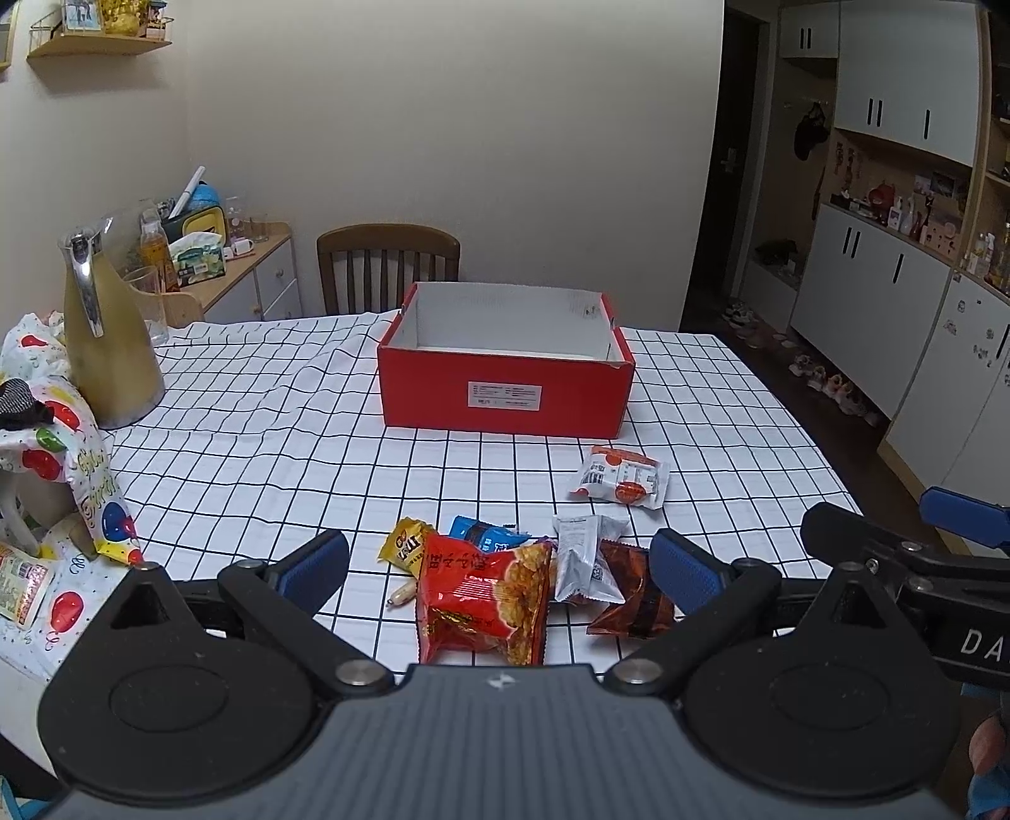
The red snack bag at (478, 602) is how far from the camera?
30.9 cm
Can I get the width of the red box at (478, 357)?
27.6 cm
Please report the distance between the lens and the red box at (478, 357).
49.0 cm
